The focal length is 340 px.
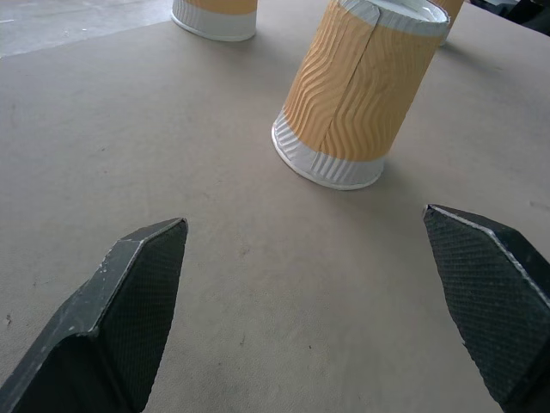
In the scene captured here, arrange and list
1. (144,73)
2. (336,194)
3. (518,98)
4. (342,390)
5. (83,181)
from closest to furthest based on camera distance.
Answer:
(342,390), (83,181), (336,194), (144,73), (518,98)

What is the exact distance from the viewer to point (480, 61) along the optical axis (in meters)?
0.40

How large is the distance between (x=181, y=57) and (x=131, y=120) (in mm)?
84

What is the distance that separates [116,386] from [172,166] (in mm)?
118

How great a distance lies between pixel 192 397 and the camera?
0.333 feet

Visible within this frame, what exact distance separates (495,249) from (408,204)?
0.400ft

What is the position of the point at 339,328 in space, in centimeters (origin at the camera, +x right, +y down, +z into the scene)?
(2.5, 4.6, 12.9)

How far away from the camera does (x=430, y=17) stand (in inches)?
5.88

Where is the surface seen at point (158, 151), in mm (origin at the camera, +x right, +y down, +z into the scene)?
(-58, -28, 170)

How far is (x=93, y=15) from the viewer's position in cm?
25.0

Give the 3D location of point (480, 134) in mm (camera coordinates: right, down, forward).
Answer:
(163, -58, 268)

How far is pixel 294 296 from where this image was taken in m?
0.13

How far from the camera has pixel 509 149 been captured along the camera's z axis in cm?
26.4

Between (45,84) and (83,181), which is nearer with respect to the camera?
(83,181)

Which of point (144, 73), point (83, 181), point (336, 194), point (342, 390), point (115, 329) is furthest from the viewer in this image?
point (144, 73)

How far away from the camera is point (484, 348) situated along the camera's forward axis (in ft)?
0.24

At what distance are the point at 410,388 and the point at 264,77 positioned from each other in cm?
21.2

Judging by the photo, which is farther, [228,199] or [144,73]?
[144,73]

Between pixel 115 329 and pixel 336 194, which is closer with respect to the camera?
pixel 115 329

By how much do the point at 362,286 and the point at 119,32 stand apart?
0.24m

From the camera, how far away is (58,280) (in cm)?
11.6

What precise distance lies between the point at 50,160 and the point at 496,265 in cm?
16.8

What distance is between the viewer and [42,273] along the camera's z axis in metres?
0.12
